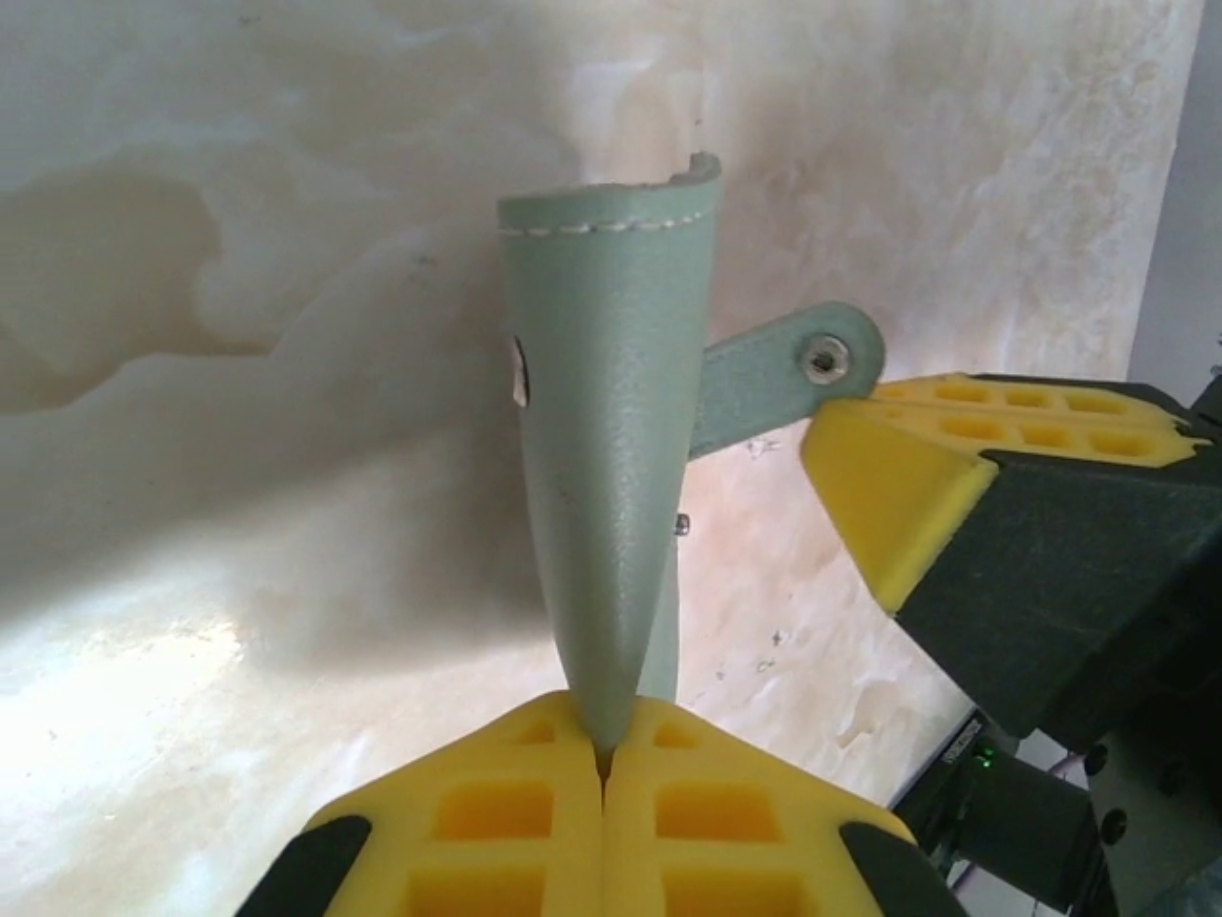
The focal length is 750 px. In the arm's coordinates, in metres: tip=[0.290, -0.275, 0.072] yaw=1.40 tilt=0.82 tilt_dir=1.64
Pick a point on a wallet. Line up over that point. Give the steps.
Wallet: pixel (602, 478)
Spot straight below the gripper: (367, 594)
Error right in the picture ≈ -0.007 m (as if seen from straight overhead; perspective puts the point's pixel right of the landing spot)
Error up in the picture ≈ 0.036 m
Picture right, in the arm's axes = (cos(yaw), sin(yaw)) = (cos(1.40), sin(1.40)) = (0.170, 0.985)
Picture up, in the arm's axes = (-sin(yaw), cos(yaw)) = (-0.985, 0.170)
Move = error right × picture right + error up × picture up = -0.007 × (0.170, 0.985) + 0.036 × (-0.985, 0.170) = (-0.037, -0.001) m
Target = tip + move = (0.290, -0.275) + (-0.037, -0.001) = (0.253, -0.276) m
Length of the move = √((-0.037)² + (-0.001)²) = 0.037 m
Lined up before the move (within 0.02 m)? 0.037 ≥ 0.02, so no
